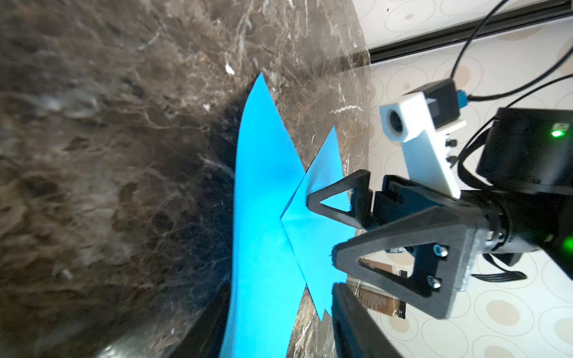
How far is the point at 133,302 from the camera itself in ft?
0.28

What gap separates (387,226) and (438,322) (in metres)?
0.68

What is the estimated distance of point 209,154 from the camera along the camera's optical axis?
117 mm

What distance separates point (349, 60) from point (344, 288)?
391 mm

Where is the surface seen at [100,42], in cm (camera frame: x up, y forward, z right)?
(4.7, 7.4, -6.8)

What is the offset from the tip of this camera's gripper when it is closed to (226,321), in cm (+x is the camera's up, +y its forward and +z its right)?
(-0.9, -0.6, -2.6)

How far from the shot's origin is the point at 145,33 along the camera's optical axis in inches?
3.40

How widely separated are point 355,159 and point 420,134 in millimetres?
317

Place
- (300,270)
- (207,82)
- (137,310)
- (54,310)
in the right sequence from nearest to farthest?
(54,310) < (137,310) < (207,82) < (300,270)

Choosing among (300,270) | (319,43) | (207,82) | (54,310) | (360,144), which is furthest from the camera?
(360,144)

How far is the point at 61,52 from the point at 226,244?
108 mm

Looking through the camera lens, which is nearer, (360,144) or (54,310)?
(54,310)

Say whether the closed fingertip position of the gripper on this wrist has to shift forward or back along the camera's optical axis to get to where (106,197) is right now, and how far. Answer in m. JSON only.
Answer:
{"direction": "back", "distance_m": 0.018}

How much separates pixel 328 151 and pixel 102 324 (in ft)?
0.88

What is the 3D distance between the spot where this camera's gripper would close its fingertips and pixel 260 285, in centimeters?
7.5

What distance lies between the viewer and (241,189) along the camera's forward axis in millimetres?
140

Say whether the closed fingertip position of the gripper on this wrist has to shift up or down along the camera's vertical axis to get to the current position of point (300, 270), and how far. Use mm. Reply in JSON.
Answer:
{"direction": "down", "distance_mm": 45}

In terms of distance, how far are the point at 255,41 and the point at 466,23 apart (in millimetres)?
645

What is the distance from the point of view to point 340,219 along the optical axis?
0.701 feet

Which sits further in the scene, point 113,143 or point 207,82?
point 207,82

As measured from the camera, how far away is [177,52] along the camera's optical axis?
0.323ft

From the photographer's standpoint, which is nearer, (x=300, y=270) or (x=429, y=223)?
(x=429, y=223)

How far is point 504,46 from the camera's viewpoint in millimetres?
485

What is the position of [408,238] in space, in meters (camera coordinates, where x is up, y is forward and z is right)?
(-0.033, 0.119, 0.074)

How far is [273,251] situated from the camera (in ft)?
0.58

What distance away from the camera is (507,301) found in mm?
499

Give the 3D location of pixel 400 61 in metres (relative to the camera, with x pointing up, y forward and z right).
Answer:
(0.325, 0.593, 0.345)
